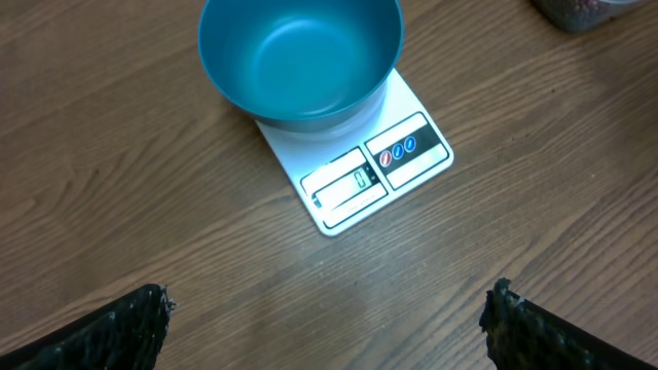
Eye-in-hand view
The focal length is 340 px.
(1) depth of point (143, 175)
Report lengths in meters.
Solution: 0.349 m
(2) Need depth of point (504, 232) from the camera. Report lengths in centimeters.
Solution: 32.3 cm
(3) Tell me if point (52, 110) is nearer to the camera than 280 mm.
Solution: No
